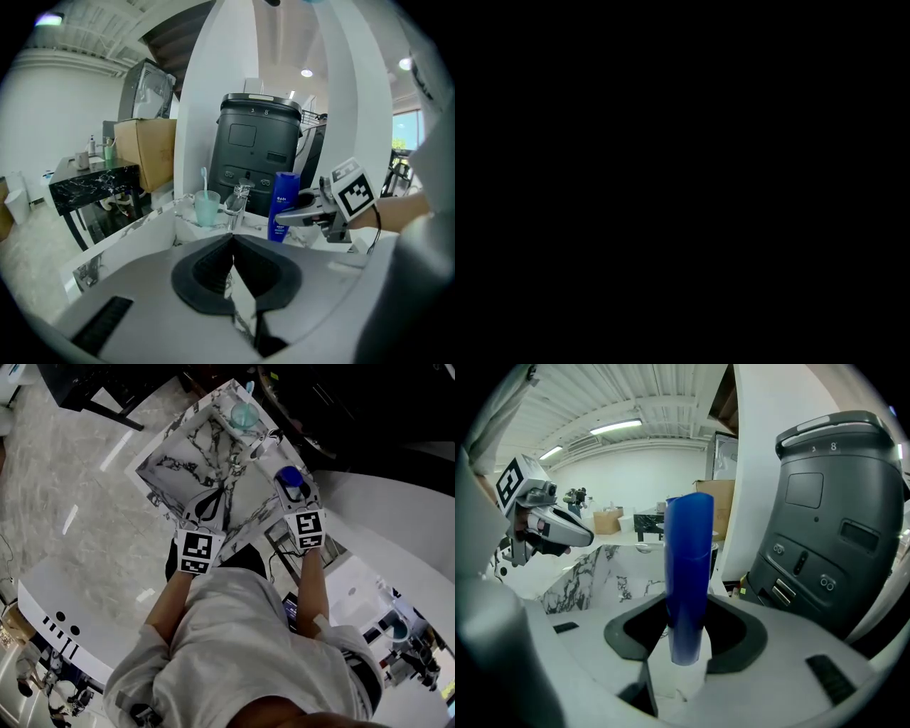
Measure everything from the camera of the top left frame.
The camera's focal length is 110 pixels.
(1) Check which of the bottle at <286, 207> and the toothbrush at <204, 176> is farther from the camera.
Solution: Of the two, the bottle at <286, 207> and the toothbrush at <204, 176>, the farther is the toothbrush.
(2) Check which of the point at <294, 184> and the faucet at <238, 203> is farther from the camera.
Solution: Of the two, the point at <294, 184> and the faucet at <238, 203>, the farther is the faucet at <238, 203>.
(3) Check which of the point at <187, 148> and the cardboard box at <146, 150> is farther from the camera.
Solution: Of the two, the point at <187, 148> and the cardboard box at <146, 150>, the farther is the point at <187, 148>.
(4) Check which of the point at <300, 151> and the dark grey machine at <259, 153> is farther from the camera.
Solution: Of the two, the point at <300, 151> and the dark grey machine at <259, 153>, the farther is the point at <300, 151>.
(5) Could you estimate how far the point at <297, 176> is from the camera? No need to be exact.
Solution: The distance from the camera to the point at <297, 176> is 20 centimetres.
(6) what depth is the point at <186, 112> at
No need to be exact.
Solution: Measured from the camera, the point at <186, 112> is 58 centimetres away.
